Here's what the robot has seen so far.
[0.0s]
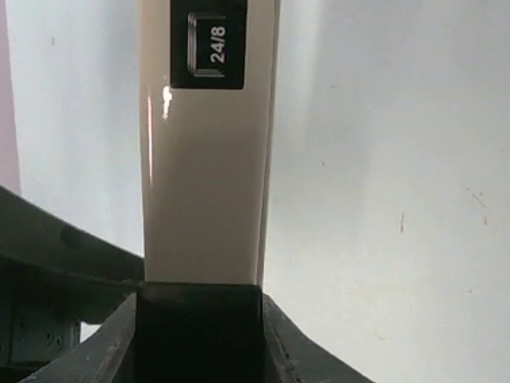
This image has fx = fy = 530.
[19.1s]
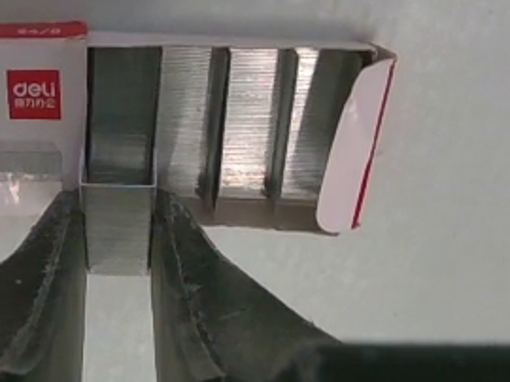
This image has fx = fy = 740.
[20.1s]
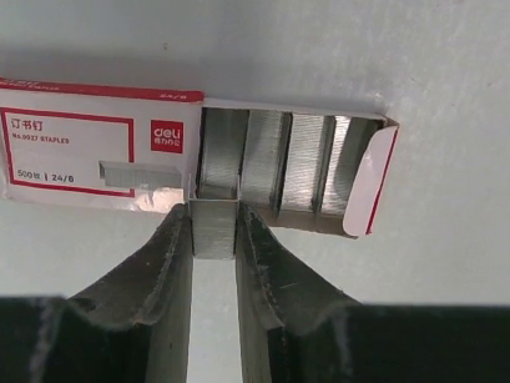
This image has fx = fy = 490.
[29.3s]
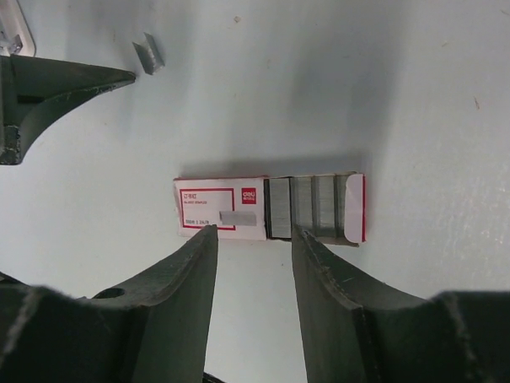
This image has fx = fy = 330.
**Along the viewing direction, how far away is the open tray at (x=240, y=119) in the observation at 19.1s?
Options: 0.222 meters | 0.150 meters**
0.150 meters

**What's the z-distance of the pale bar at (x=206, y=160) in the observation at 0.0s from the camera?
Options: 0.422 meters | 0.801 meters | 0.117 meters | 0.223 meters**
0.117 meters

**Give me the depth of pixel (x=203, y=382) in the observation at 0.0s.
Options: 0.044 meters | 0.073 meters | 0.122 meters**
0.122 meters

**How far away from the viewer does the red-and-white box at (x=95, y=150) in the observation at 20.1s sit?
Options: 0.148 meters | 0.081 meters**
0.148 meters

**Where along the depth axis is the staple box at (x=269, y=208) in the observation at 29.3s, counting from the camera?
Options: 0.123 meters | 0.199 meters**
0.199 meters

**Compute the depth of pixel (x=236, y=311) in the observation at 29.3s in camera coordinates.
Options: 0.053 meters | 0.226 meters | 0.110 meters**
0.226 meters

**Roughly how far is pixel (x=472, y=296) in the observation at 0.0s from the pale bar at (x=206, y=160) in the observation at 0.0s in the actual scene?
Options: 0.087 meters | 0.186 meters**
0.186 meters

